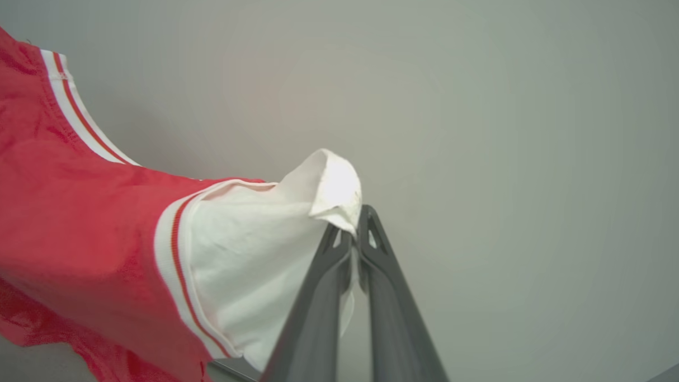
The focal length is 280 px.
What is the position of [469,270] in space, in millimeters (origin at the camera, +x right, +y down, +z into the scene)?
(138, 85, 286)

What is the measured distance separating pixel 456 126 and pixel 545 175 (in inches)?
3.78

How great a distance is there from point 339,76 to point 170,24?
0.17 metres

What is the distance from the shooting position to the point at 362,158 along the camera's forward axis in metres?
0.27

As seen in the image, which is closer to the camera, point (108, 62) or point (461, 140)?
point (461, 140)

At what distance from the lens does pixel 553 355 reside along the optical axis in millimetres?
313

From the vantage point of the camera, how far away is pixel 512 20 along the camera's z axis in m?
0.22

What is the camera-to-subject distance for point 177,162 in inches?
12.86

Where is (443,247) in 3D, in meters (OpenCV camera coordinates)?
(0.108, 0.059, 0.282)

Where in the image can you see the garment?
(71,210)

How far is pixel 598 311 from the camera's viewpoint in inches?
10.56

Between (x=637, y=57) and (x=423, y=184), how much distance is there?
202 millimetres

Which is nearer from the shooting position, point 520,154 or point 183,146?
point 520,154

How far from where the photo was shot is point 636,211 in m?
0.24

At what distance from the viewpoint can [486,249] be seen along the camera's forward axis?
27.0 centimetres

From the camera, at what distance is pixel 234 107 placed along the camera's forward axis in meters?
0.27

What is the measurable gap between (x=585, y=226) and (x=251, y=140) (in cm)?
33.6

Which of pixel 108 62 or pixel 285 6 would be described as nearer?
pixel 285 6
